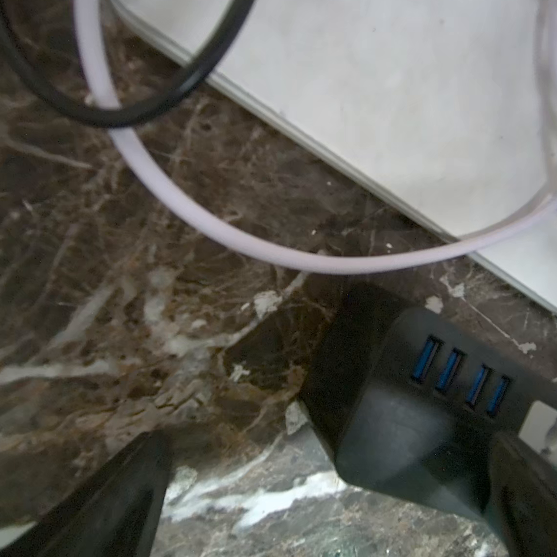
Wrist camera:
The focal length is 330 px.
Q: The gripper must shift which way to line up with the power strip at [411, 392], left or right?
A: right
